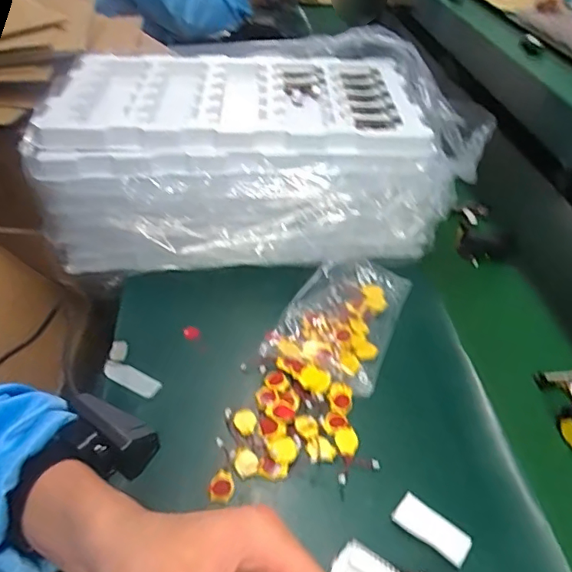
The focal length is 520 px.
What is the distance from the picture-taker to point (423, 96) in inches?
28.06

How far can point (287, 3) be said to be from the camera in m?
1.508

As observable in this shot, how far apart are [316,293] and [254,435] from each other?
18.6 cm

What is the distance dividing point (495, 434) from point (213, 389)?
0.853ft

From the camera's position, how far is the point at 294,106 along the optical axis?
67.2 centimetres

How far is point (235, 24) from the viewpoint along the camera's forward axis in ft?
4.260

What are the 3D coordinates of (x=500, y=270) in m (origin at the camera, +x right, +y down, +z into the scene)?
(0.274, -0.020, 0.670)

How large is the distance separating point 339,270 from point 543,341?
263 millimetres

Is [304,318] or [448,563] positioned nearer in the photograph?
[448,563]

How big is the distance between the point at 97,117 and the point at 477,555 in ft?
1.862

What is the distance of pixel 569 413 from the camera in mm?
481

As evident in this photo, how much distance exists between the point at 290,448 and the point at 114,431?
0.156m

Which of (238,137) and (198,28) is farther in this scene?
(198,28)

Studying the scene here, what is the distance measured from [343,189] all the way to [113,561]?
1.391 feet

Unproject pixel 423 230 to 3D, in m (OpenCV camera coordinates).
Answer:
(0.170, -0.069, 0.648)

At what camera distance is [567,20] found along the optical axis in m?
1.631

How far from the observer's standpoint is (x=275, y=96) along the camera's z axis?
64.0cm

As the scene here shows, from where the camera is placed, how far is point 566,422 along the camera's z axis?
0.475 meters

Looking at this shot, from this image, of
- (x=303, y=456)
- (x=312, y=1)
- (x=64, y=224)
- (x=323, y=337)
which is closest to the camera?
(x=303, y=456)

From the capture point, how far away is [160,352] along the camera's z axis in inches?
21.17

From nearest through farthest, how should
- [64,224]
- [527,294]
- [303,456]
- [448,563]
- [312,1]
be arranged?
[448,563]
[303,456]
[64,224]
[527,294]
[312,1]

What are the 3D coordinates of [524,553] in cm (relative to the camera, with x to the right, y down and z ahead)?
(17.5, 19.6, 38.4)

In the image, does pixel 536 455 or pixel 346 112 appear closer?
pixel 536 455
